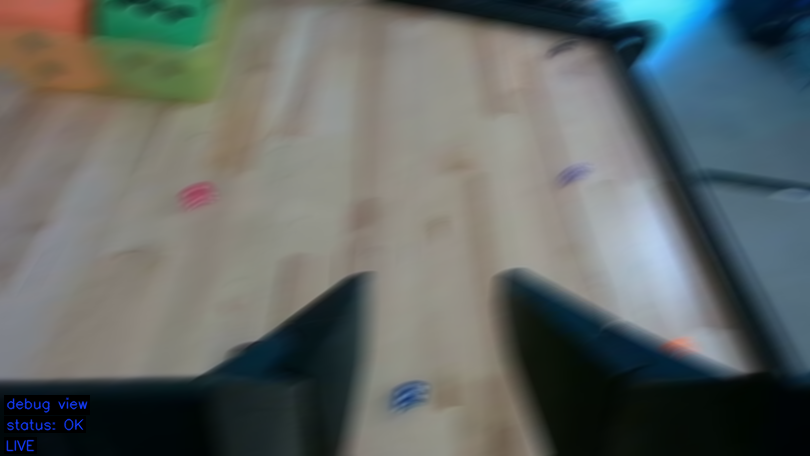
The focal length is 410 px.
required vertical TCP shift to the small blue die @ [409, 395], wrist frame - 14.7 centimetres down
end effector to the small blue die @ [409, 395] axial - 12.2 centimetres
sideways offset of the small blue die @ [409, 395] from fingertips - 0.6 centimetres to the left
